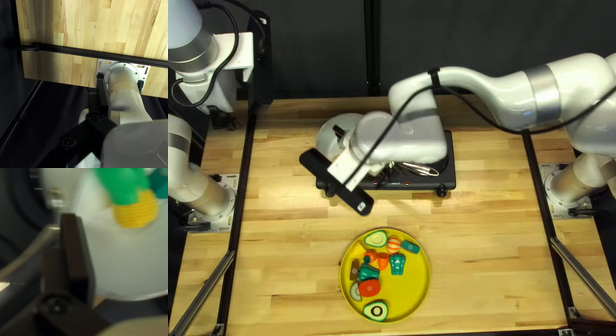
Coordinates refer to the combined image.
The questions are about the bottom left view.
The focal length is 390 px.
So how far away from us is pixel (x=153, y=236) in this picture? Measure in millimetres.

Approx. 374mm

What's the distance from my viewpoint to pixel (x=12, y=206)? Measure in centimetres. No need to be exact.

Approx. 33cm

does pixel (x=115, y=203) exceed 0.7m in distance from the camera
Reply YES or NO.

NO

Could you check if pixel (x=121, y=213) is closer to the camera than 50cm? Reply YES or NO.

YES

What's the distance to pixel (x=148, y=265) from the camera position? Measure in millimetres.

Approx. 351mm

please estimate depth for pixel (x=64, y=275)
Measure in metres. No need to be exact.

Approx. 0.12m

